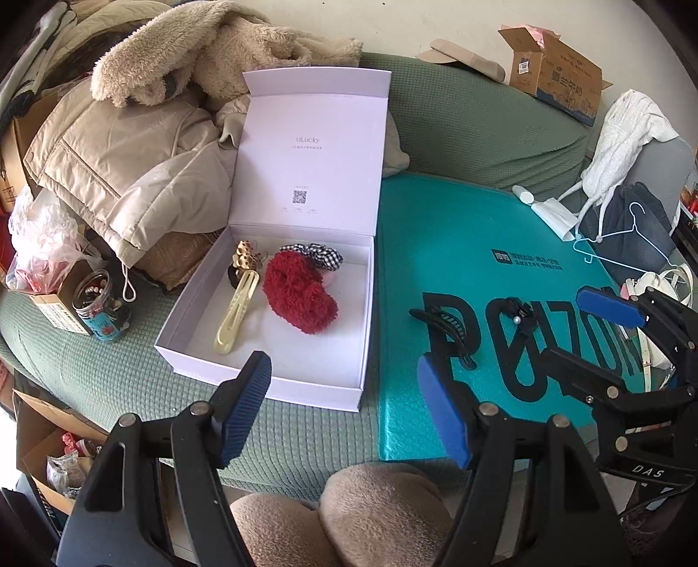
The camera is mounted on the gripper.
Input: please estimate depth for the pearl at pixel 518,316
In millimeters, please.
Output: 327 millimeters
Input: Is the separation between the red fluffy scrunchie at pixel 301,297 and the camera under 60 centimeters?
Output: yes
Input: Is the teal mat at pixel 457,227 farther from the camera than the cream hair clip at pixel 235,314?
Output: yes
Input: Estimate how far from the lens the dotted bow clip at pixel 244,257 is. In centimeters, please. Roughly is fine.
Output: 32 centimeters
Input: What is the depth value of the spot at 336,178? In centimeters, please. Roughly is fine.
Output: 36 centimeters
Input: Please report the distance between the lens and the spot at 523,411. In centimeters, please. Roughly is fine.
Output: 24 centimeters
